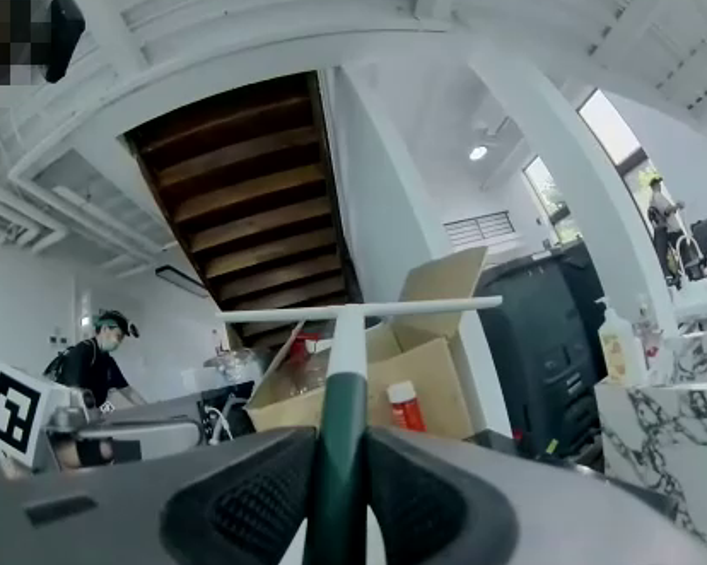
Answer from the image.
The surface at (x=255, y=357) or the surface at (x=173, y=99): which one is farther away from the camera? The surface at (x=255, y=357), I'd say.
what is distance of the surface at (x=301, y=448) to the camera I'd say 0.1 m.
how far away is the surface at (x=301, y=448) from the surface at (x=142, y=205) It's about 2.4 m.
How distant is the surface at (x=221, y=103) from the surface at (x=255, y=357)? Around 1.7 m.
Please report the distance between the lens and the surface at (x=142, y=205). It's roughly 1.7 m from the lens.
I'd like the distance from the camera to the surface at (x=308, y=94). It's 1.4 m away.
